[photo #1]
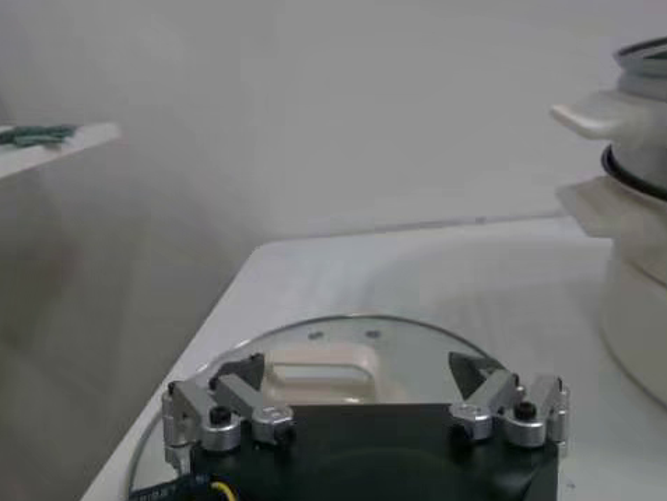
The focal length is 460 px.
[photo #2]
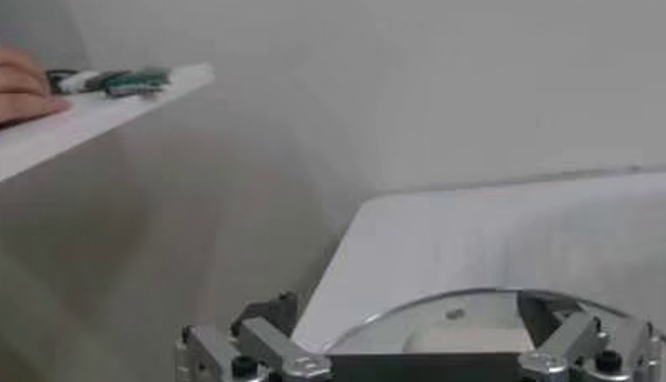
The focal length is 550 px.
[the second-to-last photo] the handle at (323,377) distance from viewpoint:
12.7 inches.
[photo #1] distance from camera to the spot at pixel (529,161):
23.5 inches.
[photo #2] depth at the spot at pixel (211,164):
29.9 inches.
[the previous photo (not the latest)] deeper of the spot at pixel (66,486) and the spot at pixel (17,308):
The spot at pixel (66,486).
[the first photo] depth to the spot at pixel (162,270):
29.4 inches.
